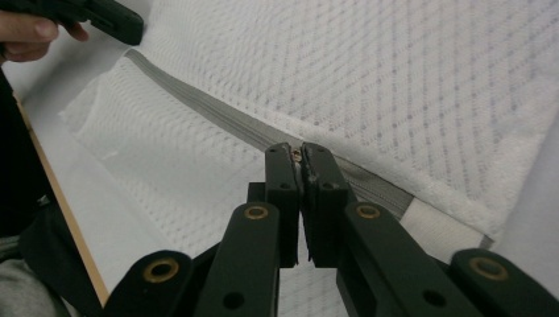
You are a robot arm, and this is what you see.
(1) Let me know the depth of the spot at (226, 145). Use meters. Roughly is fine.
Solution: 0.17 meters from the camera.
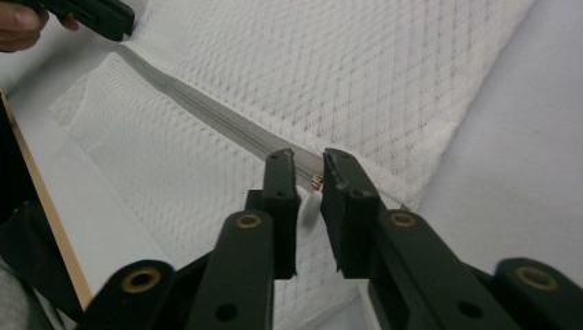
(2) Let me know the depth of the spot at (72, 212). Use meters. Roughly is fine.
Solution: 0.23 meters from the camera.
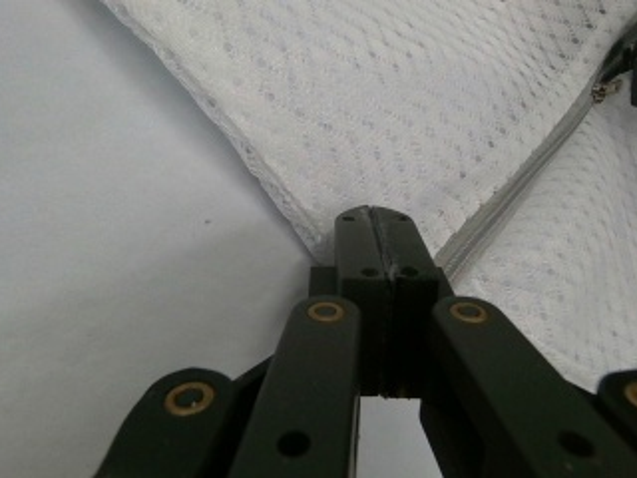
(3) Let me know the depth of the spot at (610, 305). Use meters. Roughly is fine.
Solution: 0.15 meters from the camera.
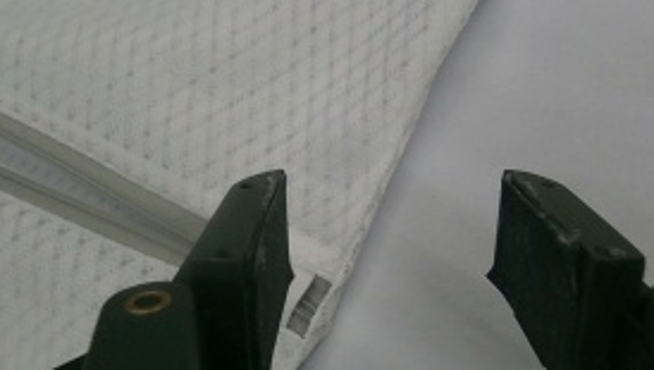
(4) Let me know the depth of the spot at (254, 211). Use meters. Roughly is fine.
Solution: 0.09 meters from the camera.
